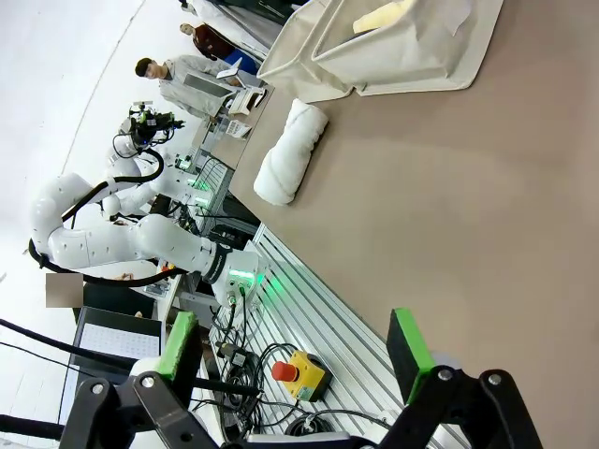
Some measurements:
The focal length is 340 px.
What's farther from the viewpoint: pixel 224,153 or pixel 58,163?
Pixel 58,163

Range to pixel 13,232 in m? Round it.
3.7 m

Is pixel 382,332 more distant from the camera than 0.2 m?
Yes

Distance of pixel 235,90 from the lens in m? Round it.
2.1 m

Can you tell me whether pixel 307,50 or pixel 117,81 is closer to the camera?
Pixel 307,50

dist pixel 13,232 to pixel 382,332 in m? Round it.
5.4 m

